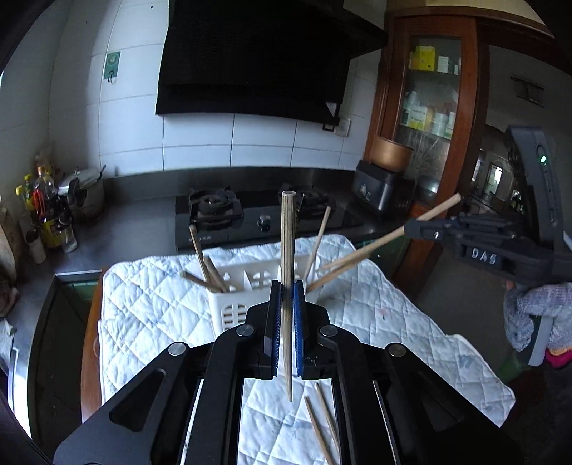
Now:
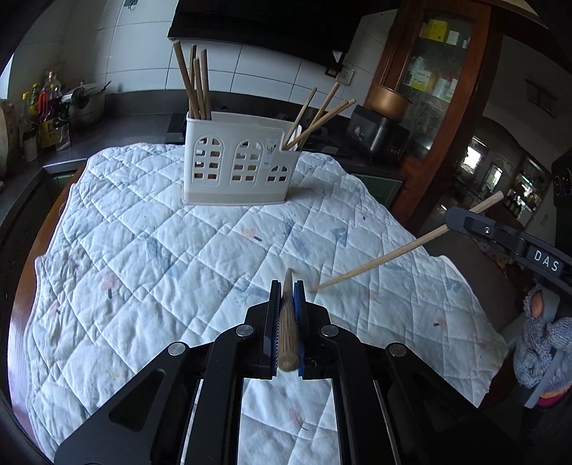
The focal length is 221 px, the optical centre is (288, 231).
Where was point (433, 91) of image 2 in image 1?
[432, 129]
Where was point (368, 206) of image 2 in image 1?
[386, 298]
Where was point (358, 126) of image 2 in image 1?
[364, 184]
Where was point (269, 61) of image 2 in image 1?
[264, 127]
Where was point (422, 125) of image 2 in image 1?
[426, 167]
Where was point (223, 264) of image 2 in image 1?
[270, 407]
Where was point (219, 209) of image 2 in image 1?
hidden
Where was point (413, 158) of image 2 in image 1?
[420, 205]
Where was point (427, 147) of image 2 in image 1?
[434, 191]
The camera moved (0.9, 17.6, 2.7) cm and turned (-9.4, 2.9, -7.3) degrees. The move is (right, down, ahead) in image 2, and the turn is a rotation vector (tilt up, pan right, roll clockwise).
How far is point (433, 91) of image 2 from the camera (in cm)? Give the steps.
Match in image 1: (432, 129)
Lens distortion: too large to triangulate
Depth: about 84.3 cm
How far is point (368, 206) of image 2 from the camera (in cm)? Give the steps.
Match in image 1: (386, 298)
Lens distortion: too large to triangulate
Depth: about 51.4 cm
